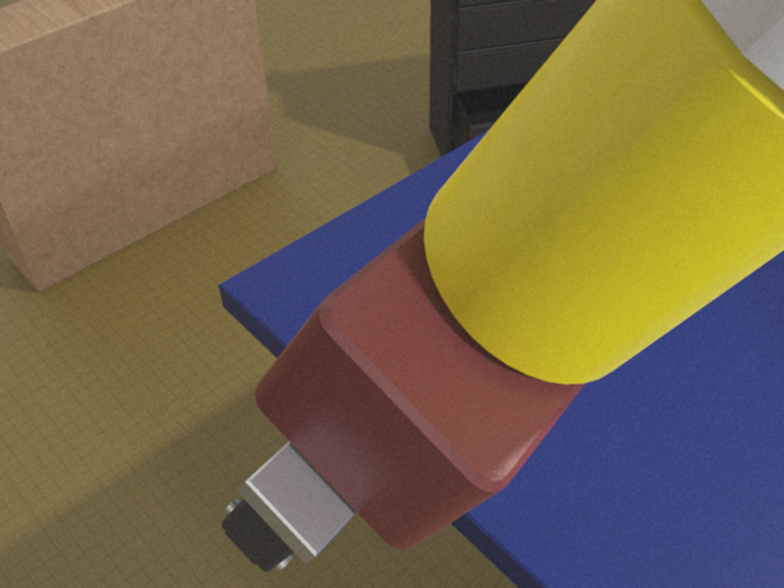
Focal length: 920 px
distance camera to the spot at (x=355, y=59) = 2309mm.
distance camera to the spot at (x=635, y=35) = 125mm.
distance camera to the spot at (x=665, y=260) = 137mm.
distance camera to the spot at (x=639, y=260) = 138mm.
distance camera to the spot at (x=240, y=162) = 1919mm.
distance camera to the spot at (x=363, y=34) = 2391mm.
